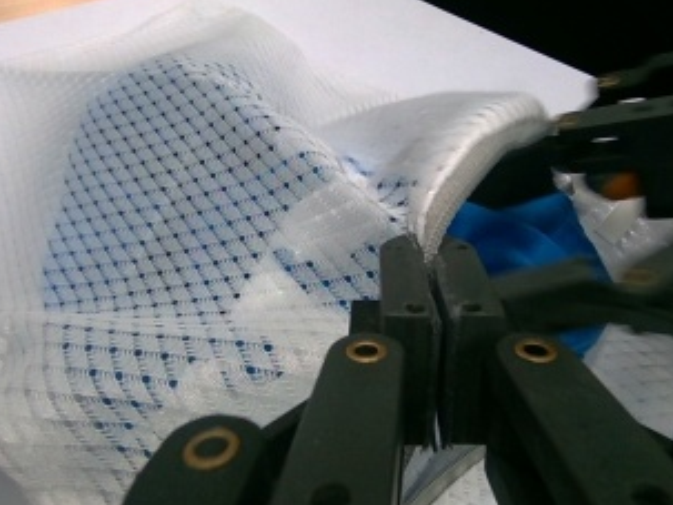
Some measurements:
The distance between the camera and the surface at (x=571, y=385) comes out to 60 millimeters.
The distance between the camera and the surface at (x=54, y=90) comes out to 289 millimeters.
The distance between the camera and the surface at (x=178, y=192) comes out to 188 millimeters.
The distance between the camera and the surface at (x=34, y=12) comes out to 360 millimeters.
